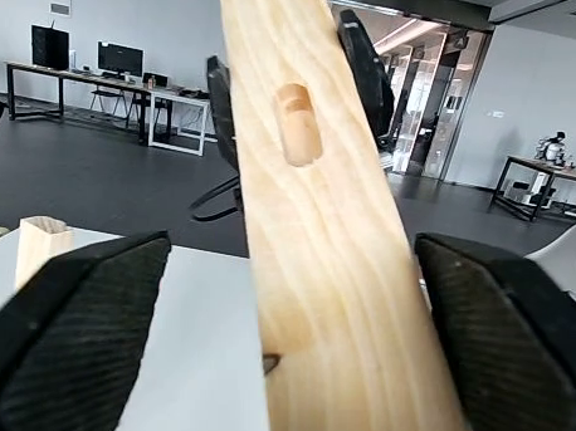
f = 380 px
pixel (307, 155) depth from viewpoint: 10.4 cm
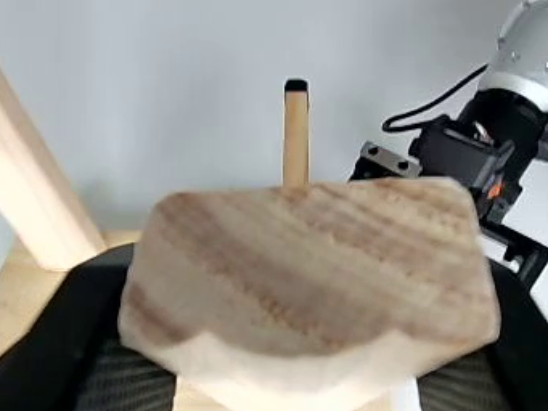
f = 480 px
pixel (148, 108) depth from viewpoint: 43.5 cm
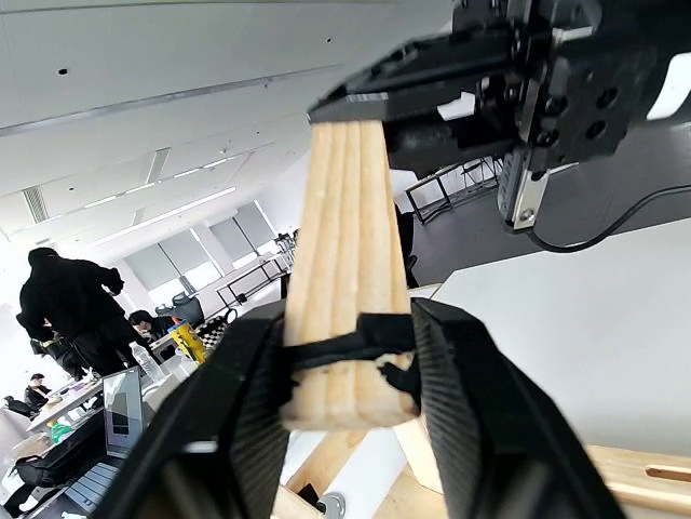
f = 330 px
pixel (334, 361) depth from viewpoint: 8.2 cm
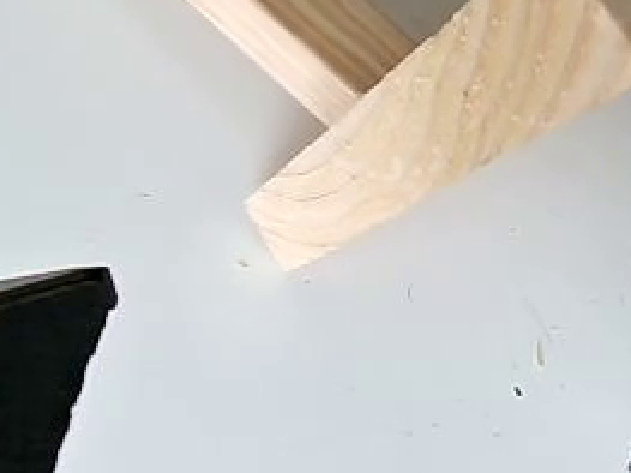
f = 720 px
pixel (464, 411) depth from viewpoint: 22.1 cm
